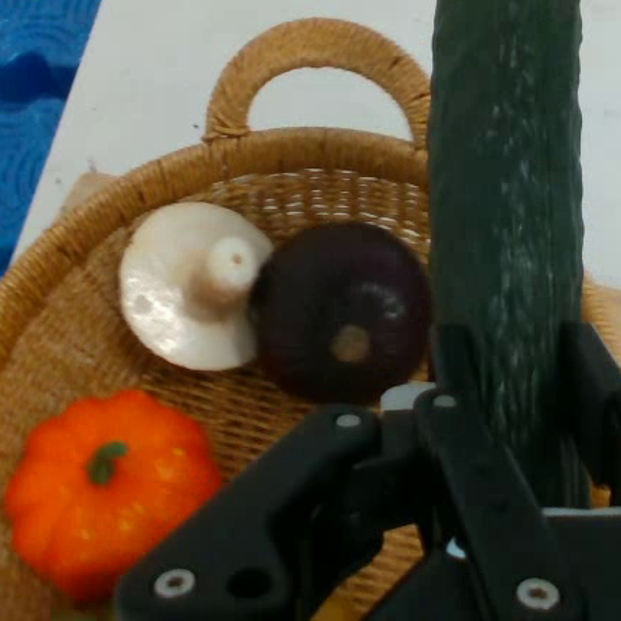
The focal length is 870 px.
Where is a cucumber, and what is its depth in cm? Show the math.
Position in the image: (506, 115)
Edges: (431, 218), (581, 217)
Size in pixels = sqrt((581 - 431)^2 + (218 - 217)^2) = 150 px
True size: about 3.4 cm
Distance from the camera = focal length * true size / size in pixels = 870 * 3.4 / 150 = 19.7 cm
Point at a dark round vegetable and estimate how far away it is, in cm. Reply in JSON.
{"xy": [339, 303], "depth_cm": 34.8}
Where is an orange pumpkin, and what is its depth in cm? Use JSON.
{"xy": [115, 470], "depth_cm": 34.0}
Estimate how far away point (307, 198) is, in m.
0.42
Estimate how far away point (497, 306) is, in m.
0.19
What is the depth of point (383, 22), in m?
0.57
